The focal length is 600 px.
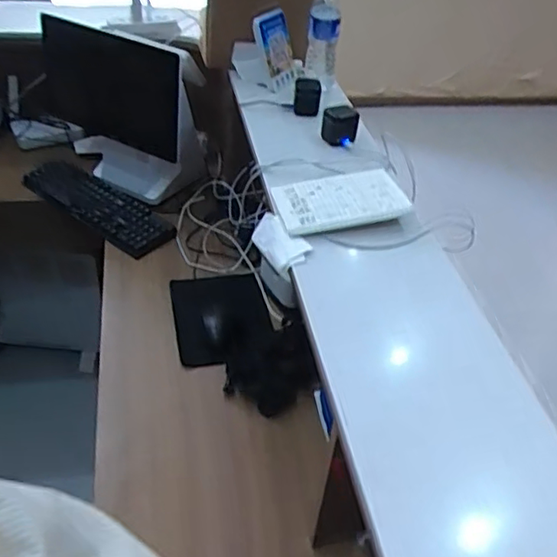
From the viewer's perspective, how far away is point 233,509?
957 millimetres

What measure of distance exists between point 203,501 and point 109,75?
0.88 m

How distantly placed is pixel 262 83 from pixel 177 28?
288 mm

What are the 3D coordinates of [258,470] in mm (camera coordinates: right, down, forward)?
(-31, 308, 970)

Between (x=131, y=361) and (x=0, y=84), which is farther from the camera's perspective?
(x=0, y=84)

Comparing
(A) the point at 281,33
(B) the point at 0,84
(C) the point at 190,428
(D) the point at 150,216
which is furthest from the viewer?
(B) the point at 0,84

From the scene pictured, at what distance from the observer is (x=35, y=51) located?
1.32 meters

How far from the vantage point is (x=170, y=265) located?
1233mm

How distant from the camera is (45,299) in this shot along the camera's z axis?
5.682 feet

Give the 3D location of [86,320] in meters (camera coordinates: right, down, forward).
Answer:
(-0.573, 0.124, 1.781)

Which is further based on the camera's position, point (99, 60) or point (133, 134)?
point (133, 134)

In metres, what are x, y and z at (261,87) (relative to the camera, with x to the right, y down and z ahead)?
(-0.035, -0.388, 1.213)

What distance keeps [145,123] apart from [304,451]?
81.8 centimetres

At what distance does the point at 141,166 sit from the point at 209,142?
0.742ft

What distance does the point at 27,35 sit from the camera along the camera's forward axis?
1.29 metres

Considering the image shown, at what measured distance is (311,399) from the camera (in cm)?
100.8

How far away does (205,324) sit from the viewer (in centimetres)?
111.4

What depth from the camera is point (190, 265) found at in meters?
1.24

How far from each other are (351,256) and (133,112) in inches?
29.48

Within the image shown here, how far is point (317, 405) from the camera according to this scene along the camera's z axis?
39.32 inches

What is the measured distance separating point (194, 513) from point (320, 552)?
20.6 centimetres

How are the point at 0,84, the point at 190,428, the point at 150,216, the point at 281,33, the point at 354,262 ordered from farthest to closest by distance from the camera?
the point at 0,84 → the point at 150,216 → the point at 281,33 → the point at 190,428 → the point at 354,262

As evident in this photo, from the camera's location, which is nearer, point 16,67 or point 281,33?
point 281,33
